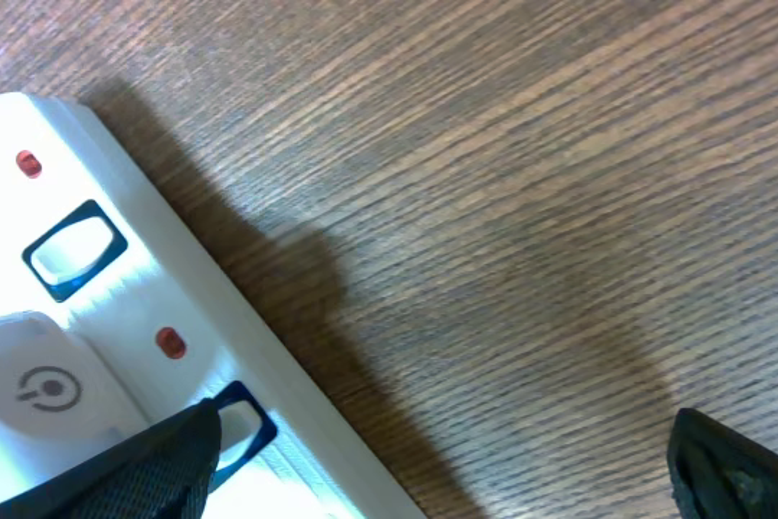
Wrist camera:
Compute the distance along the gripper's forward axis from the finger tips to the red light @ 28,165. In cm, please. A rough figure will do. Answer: 4 centimeters
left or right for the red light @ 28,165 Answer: left
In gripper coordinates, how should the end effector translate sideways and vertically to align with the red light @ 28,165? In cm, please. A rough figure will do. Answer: left by 10 centimeters and up by 5 centimeters
